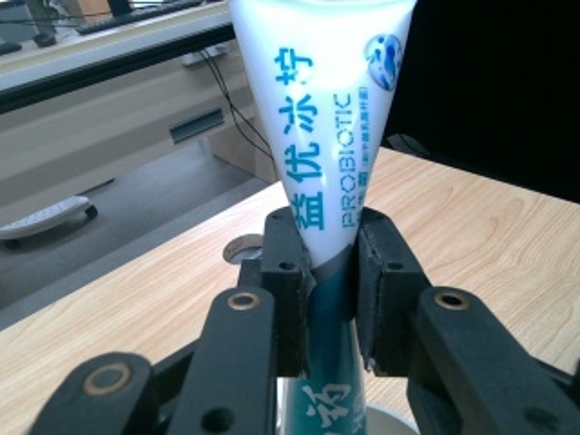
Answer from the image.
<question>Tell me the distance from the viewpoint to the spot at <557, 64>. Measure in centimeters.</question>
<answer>95.4 cm</answer>
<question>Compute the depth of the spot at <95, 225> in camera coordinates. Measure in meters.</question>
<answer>1.729 m</answer>
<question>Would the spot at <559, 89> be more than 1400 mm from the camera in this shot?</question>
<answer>no</answer>
